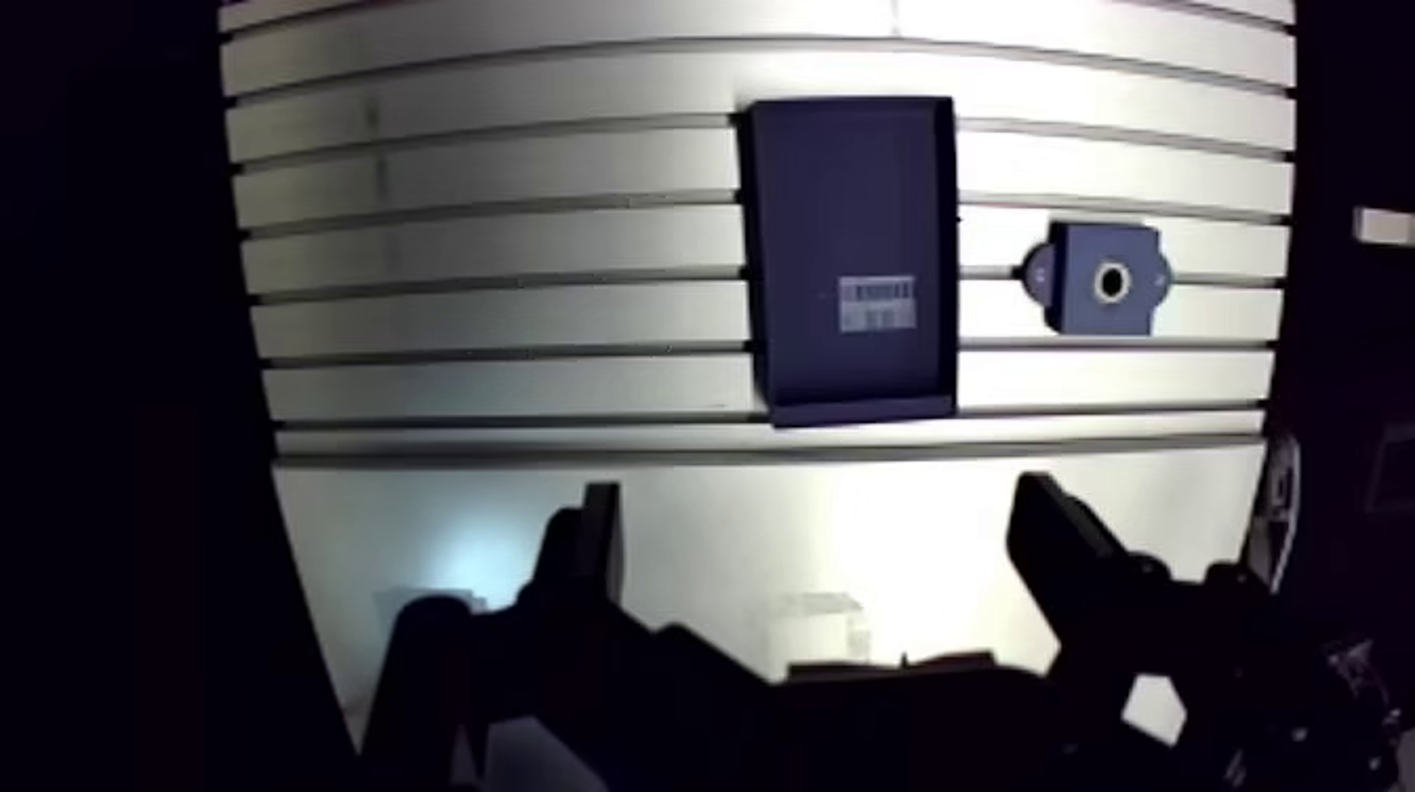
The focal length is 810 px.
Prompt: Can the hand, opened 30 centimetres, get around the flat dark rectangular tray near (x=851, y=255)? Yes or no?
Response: yes

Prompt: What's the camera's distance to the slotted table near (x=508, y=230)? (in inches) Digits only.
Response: 20.4

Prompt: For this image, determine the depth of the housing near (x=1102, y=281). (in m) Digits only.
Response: 0.493

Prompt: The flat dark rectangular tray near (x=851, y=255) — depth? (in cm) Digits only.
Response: 50.6

